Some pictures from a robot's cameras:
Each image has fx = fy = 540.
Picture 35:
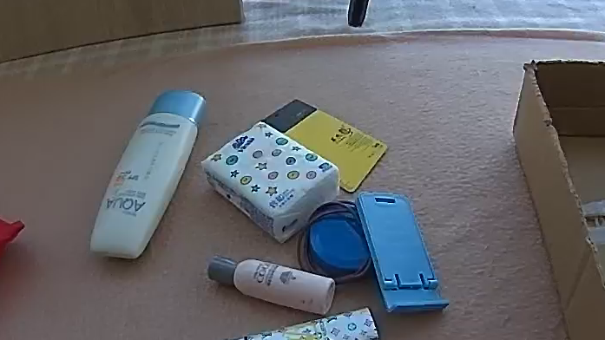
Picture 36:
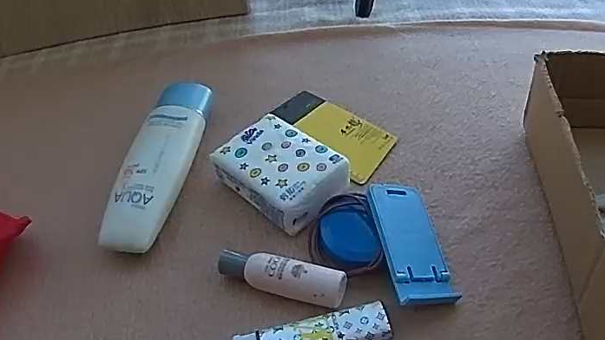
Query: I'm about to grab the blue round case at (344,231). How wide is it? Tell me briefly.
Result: Best guess: 39 mm.
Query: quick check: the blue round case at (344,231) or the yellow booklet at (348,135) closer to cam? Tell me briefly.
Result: Looks like the blue round case.
